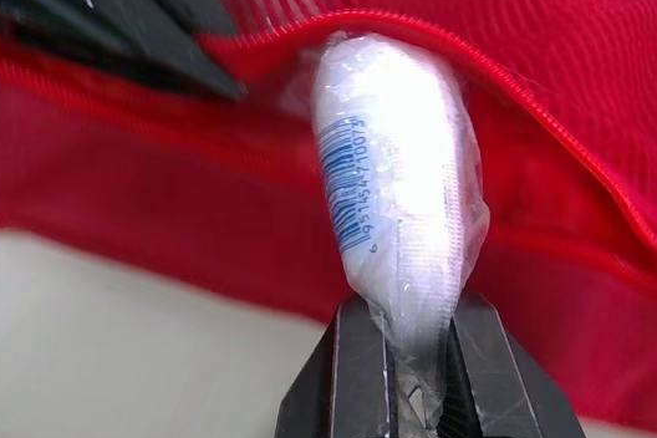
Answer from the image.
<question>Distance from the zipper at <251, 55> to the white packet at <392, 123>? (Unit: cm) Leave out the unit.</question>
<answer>3.2</answer>
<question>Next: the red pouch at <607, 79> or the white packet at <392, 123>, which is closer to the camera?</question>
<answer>white packet</answer>
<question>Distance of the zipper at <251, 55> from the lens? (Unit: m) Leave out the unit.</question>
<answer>0.089</answer>
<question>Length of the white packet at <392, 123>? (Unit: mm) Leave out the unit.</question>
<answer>62</answer>
